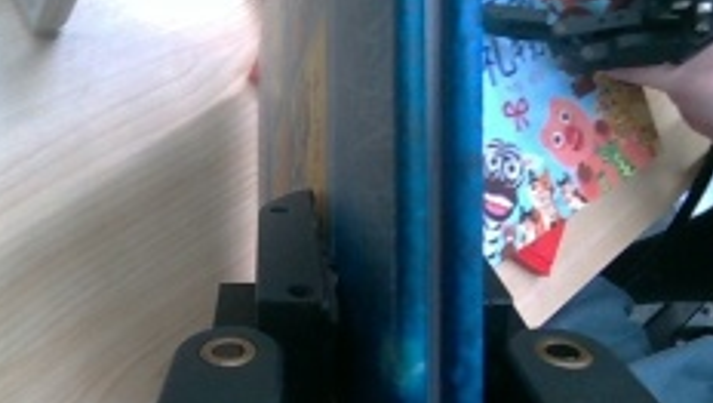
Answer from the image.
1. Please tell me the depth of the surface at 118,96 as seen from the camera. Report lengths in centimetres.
around 33.0 cm
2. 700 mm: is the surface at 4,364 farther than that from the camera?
no
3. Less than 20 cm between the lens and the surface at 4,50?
no
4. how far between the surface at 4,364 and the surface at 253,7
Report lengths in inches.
around 9.0 in
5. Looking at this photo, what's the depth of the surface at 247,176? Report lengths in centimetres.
around 36.5 cm
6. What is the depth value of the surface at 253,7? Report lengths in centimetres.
around 37.8 cm
